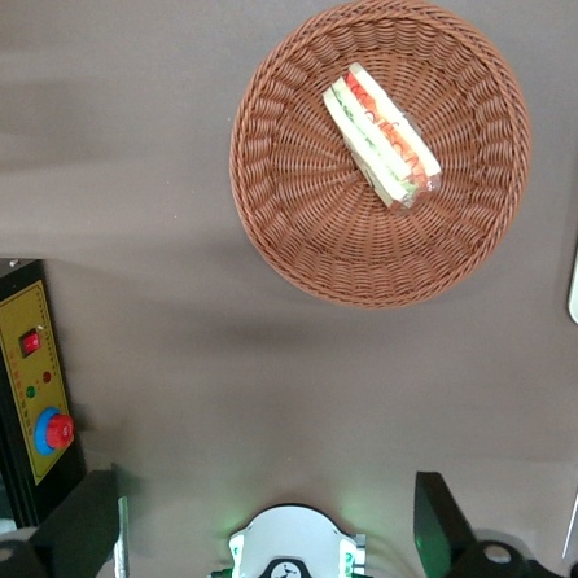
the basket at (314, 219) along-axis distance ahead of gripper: 41.5 cm
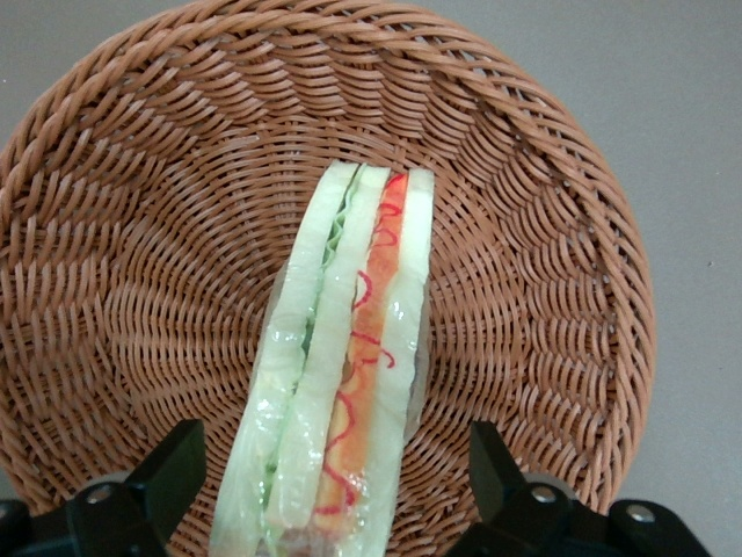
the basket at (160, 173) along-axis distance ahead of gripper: 7.2 cm
